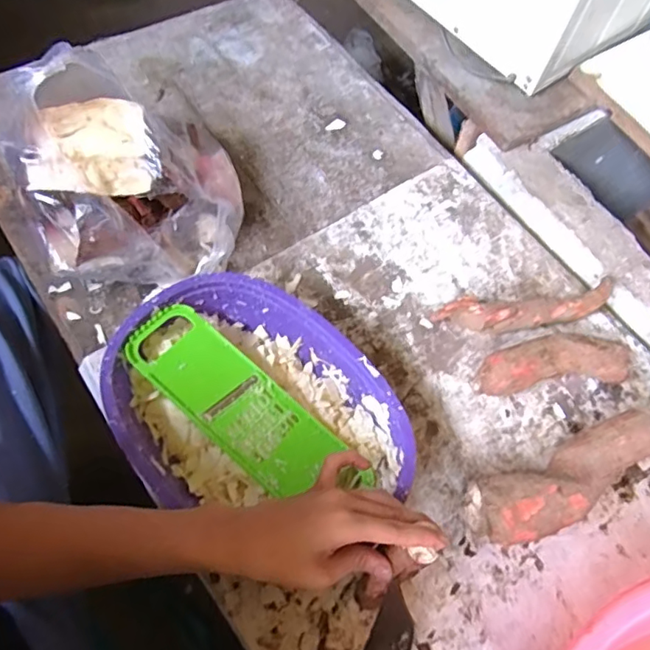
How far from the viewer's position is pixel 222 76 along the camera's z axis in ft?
2.64

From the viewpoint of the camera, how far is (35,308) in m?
0.67

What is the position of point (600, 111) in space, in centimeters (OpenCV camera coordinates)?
(39.9, -30.9, 79.7)

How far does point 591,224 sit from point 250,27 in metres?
0.59

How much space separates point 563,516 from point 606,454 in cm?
8.2

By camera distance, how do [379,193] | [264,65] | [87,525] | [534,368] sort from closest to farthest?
1. [87,525]
2. [534,368]
3. [379,193]
4. [264,65]

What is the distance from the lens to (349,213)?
0.71 meters

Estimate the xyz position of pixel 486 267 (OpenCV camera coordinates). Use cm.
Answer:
(20.1, -7.1, 68.9)

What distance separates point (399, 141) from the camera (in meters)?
0.78

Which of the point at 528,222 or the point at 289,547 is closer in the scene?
the point at 289,547

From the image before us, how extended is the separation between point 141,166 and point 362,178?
0.971 feet

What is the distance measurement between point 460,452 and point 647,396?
236mm

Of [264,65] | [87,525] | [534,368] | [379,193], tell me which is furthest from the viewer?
[264,65]

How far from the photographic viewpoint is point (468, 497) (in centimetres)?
53.0

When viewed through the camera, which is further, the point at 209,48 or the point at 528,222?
the point at 209,48

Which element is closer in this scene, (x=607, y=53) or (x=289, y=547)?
(x=289, y=547)

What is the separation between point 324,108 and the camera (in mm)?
792

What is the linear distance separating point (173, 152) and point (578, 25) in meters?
0.54

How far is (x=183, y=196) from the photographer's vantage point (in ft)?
1.99

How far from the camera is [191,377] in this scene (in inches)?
20.79

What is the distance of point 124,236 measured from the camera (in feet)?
1.88

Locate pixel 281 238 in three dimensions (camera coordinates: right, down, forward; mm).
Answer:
(-53, -108, 686)

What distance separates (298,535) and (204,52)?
71.9 centimetres
